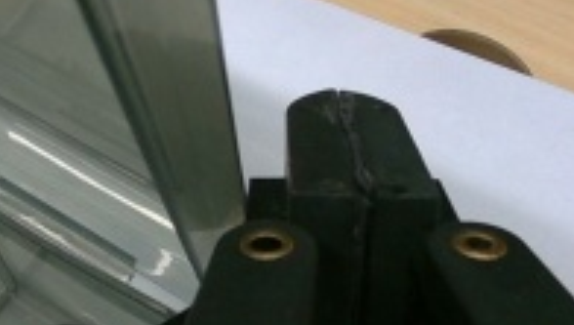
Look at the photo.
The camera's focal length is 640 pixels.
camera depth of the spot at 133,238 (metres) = 0.099
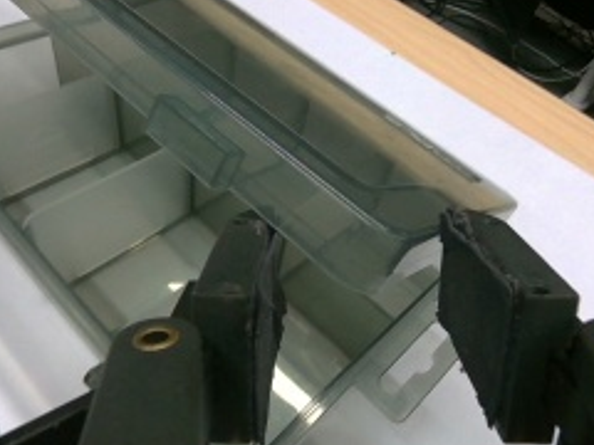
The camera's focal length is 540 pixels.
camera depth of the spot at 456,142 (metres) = 0.290
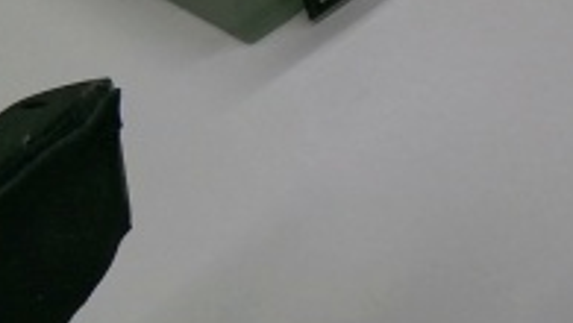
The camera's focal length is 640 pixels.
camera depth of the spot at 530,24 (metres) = 0.229
